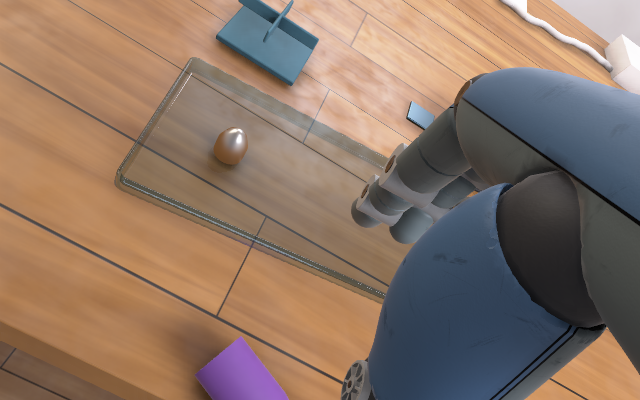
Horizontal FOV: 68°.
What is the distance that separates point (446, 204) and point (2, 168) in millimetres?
350

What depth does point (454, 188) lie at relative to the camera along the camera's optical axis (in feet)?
0.938

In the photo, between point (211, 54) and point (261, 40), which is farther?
point (261, 40)

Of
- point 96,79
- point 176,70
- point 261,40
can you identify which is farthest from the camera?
point 261,40

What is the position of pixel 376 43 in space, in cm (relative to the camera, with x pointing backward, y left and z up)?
(-75.8, -9.1, 25.2)

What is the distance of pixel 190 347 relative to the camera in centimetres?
37.7

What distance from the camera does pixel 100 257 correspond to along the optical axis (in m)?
0.381

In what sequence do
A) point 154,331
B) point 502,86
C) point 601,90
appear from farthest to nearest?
1. point 154,331
2. point 502,86
3. point 601,90

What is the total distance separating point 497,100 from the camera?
0.153m

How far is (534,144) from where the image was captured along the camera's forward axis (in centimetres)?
12.4

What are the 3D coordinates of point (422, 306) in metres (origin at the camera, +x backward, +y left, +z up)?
(-0.122, -0.027, -0.028)

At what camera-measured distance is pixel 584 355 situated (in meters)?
0.590

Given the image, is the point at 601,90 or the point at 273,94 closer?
the point at 601,90

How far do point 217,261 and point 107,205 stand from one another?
106mm

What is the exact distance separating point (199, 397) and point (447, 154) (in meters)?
0.273

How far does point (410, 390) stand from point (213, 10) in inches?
23.30

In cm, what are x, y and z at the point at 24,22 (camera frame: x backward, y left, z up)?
(-46.8, 29.4, 17.7)

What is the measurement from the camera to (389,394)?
13.5 centimetres

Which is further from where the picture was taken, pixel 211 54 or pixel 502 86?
pixel 211 54

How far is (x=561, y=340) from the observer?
10.8cm

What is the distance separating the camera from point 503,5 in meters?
1.118

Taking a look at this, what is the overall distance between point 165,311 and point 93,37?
0.309 metres

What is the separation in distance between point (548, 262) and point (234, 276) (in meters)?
0.353
